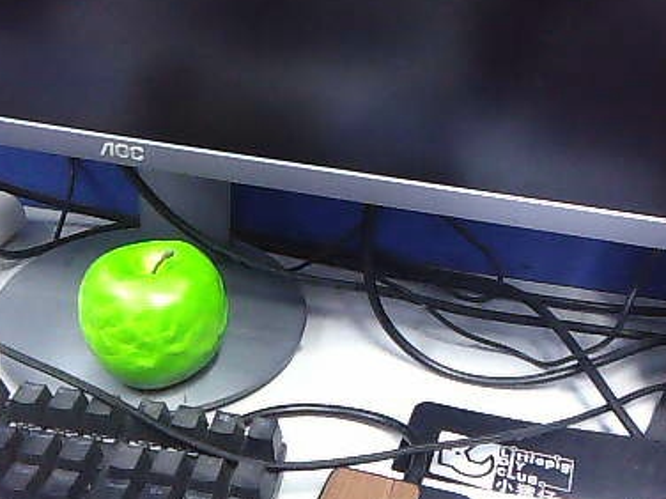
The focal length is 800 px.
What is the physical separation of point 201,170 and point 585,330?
0.910 feet

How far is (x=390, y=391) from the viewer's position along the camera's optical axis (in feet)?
1.59

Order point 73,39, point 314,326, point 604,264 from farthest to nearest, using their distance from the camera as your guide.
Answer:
point 604,264 → point 314,326 → point 73,39

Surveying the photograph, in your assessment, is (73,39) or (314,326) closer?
(73,39)

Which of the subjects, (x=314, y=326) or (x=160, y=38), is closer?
(x=160, y=38)

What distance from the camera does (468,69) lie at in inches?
14.64

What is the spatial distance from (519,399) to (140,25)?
0.30 meters

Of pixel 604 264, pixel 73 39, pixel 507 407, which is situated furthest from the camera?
pixel 604 264

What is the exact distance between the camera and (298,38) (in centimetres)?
37.9

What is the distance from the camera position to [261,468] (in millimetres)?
371

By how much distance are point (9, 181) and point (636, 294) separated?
47.8cm

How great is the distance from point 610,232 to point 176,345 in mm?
225

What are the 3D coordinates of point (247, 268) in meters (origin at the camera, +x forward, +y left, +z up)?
(0.556, 0.060, -0.013)

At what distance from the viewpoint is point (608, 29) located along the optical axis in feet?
1.16

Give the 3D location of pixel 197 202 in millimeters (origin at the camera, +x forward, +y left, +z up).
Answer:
(528, 89, 31)

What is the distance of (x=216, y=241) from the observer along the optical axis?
0.51 metres

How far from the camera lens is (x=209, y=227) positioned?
1.781 feet

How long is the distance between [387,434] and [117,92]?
23.5 centimetres

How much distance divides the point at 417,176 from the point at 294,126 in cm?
6.6

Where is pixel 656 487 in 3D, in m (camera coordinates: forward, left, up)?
(0.421, -0.167, -0.123)

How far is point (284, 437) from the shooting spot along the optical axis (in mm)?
446

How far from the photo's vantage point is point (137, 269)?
0.42 meters

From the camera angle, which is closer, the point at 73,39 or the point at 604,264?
the point at 73,39
